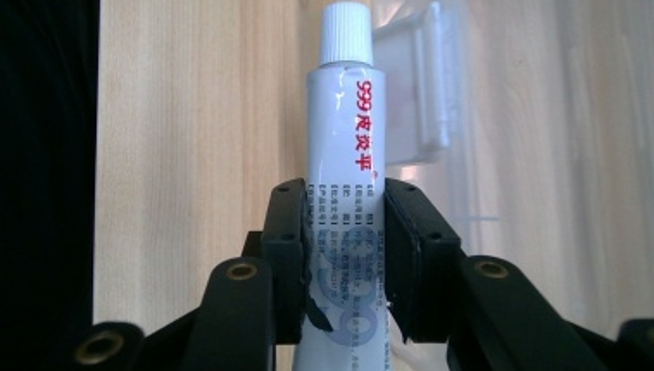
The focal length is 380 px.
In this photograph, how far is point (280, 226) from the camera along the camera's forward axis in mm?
81

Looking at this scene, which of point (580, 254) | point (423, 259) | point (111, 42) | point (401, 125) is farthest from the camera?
point (580, 254)

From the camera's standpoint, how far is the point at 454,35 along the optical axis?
27.2 centimetres

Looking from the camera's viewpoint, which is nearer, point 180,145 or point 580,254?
point 180,145

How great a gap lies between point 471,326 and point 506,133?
24.1 centimetres

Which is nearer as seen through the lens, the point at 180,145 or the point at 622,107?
the point at 180,145

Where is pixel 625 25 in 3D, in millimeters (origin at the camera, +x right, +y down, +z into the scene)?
(238, -129, 308)

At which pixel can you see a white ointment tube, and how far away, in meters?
(344, 149), 0.098 meters

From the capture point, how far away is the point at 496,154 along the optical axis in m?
0.270

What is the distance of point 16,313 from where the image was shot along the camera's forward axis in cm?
20.0

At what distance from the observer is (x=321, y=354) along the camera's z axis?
0.092 m

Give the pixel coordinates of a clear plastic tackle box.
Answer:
(551, 149)

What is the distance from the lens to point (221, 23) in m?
0.234

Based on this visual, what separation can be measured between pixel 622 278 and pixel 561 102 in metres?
0.138

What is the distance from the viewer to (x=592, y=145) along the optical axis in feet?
0.951

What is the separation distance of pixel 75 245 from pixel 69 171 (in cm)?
4.3

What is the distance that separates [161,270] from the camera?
0.697 feet

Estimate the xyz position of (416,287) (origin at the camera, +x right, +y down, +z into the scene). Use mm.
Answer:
(18, 20, 76)

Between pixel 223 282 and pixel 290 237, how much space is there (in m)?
0.017
